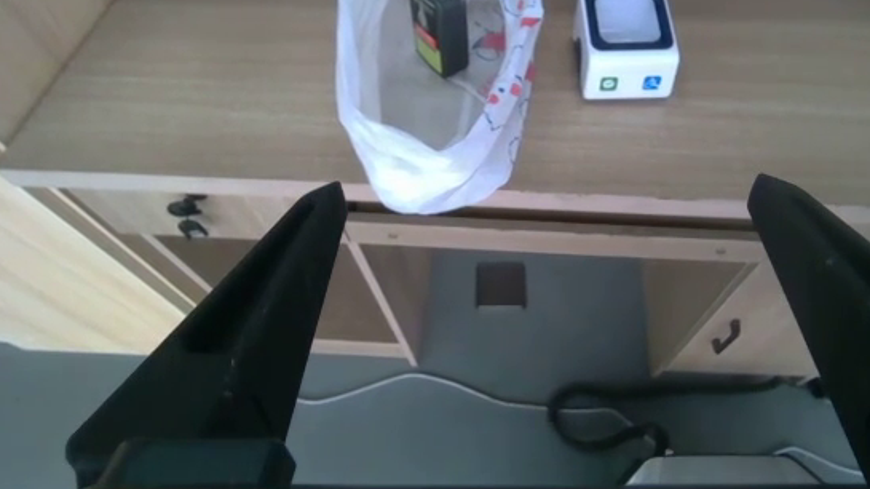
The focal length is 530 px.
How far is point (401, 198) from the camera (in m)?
0.452
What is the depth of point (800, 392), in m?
1.109
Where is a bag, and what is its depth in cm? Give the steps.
Position in the image: (435, 128)
Edge pixels: (338, 65), (532, 69)
Size in pixels = √((532 - 338)² + (69 - 65)²) = 194 px
Actual size ≈ 17.6 cm
Depth = focal length · actual size / size in pixels = 530 · 17.6 / 194 = 48.1 cm
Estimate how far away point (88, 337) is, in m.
1.053
